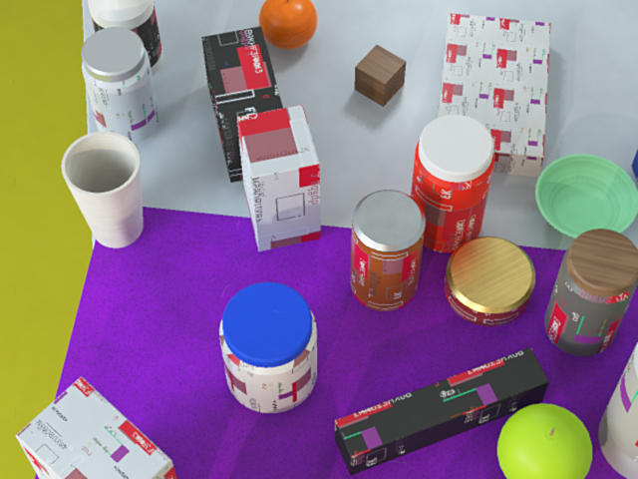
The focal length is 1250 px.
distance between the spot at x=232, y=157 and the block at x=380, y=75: 0.19 metres
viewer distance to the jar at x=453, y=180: 1.13 metres
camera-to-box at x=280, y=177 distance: 1.14 metres
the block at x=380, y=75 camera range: 1.31 metres
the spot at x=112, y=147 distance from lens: 1.20 metres
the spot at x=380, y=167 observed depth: 1.30 metres
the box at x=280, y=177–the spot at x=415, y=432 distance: 0.26 metres
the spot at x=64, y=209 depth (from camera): 2.12 metres
